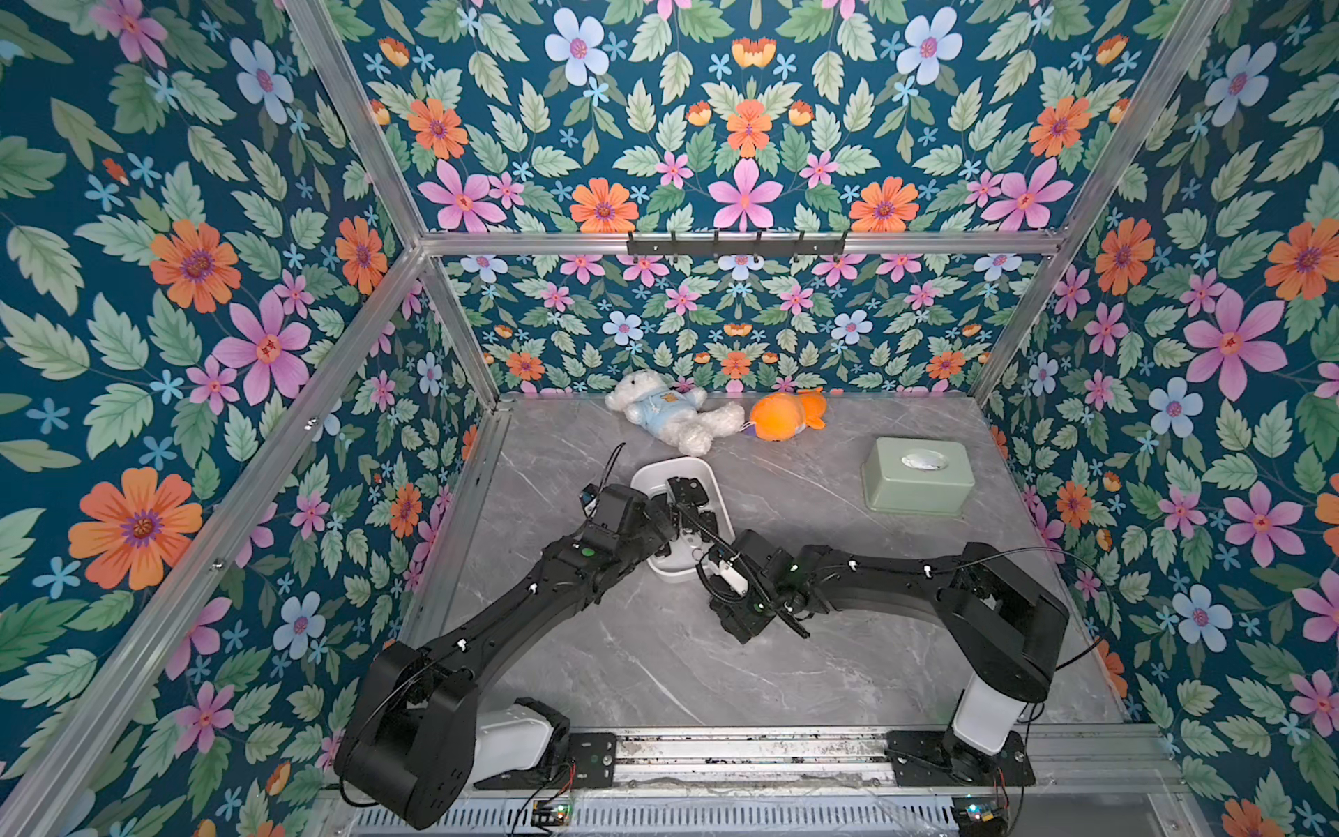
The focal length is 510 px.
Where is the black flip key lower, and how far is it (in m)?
(686, 493), 1.014 m
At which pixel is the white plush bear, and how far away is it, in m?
(681, 420), 1.053 m
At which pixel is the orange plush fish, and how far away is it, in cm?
(775, 416), 109.1 cm
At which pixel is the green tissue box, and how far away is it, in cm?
(933, 477), 97.1 cm
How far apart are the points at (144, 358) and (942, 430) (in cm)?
128.3
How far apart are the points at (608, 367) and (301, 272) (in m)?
0.591
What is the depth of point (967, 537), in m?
1.001
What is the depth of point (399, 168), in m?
0.860
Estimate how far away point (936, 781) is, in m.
0.729
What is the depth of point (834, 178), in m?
0.873
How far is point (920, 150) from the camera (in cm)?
83.5
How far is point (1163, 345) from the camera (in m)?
0.767
